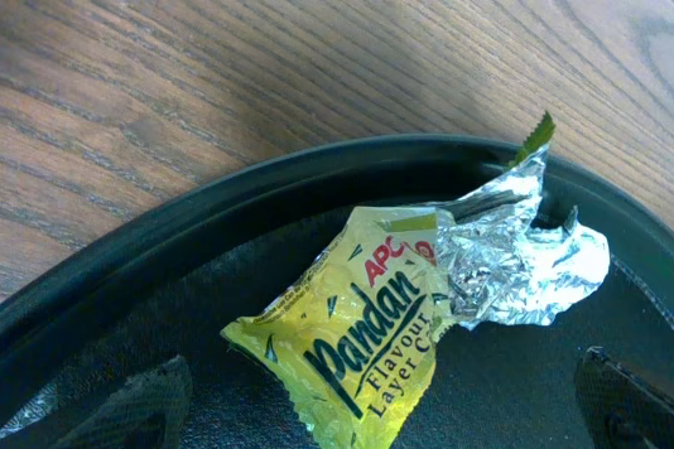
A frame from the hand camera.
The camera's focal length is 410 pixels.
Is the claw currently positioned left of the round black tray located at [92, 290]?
no

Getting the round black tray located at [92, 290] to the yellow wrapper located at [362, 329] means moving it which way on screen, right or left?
right

